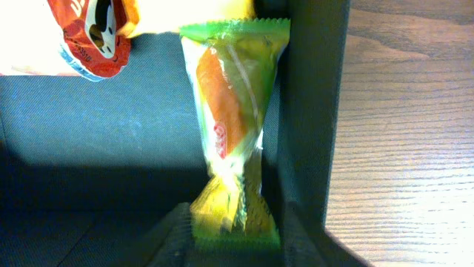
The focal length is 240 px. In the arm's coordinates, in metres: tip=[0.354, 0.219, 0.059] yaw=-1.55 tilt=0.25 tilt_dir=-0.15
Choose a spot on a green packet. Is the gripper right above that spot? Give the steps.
Green packet: pixel (232, 48)
Spot straight below the gripper: (232, 190)
Gap right in the picture ~ 0.000 m
Gap up in the picture ~ 0.071 m
Picture right, in the arm's axes = (cos(yaw), sin(yaw)) = (cos(-1.55), sin(-1.55)) = (0.021, -1.000)
Picture up, in the arm's axes = (-sin(yaw), cos(yaw)) = (1.000, 0.021)
Move = gap right * picture right + gap up * picture up = 0.000 * (0.021, -1.000) + 0.071 * (1.000, 0.021) = (0.071, 0.001) m
Goal = tip + move = (0.354, 0.219) + (0.071, 0.001) = (0.425, 0.220) m
Length of the move = sqrt(0.071**2 + 0.001**2) = 0.071 m
Lined up (within 0.02 m)? 0.071 >= 0.02, so no
